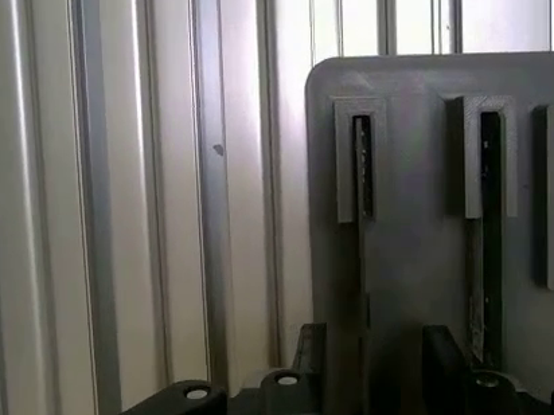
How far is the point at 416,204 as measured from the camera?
0.169 meters

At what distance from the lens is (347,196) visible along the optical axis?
0.152 m

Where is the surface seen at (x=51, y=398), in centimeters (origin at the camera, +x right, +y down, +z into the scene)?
(-7.9, 6.8, 20.0)

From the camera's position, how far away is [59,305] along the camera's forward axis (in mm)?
196

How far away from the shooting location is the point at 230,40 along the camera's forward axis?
0.179m

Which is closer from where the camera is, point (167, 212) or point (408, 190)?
point (408, 190)

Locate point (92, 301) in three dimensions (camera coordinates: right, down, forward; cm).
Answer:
(-6.4, 3.3, 19.5)

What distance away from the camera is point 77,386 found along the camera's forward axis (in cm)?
19.9

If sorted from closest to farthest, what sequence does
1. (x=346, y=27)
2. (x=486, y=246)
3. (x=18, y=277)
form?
(x=486, y=246) → (x=346, y=27) → (x=18, y=277)

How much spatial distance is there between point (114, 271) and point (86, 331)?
0.077ft

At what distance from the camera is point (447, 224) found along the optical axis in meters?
0.169

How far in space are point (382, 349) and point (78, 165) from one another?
0.121 m

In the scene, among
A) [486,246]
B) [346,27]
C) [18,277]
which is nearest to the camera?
[486,246]

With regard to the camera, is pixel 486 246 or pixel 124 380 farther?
pixel 124 380

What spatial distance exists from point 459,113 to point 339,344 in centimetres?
8.6

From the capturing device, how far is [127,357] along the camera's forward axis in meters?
0.196

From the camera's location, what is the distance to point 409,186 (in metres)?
0.168

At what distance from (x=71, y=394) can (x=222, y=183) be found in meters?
0.093

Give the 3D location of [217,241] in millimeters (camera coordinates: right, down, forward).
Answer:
(-21, 12, 191)

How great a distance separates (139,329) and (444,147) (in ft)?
0.403

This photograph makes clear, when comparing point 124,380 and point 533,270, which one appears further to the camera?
point 124,380

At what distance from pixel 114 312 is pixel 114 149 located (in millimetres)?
57

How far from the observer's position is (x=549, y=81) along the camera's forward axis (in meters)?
0.160
